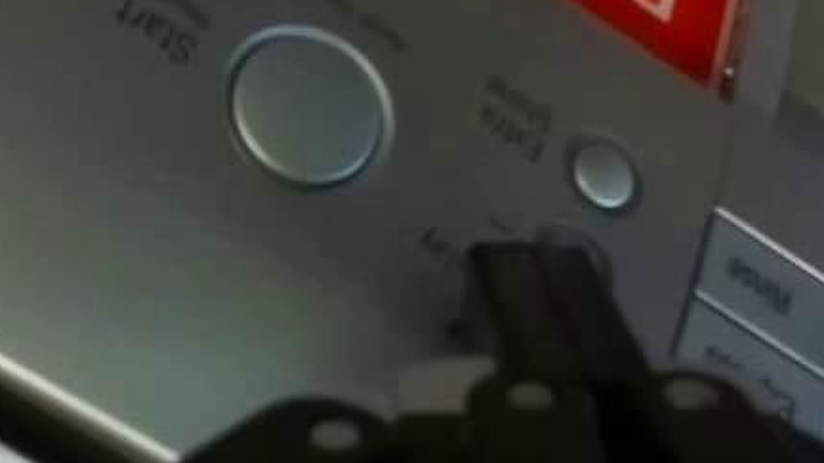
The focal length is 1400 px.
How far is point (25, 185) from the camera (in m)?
0.16
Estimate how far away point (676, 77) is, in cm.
20.9
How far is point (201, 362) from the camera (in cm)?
16.3
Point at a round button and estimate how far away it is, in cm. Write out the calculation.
Location: (306, 96)
Endpoints: (229, 106), (386, 106)
Size in the image = 386 - 229 = 157 px
True size ≈ 2.1 cm
Distance = focal length * true size / size in the image = 1400 * 2.1 / 157 = 18.7 cm
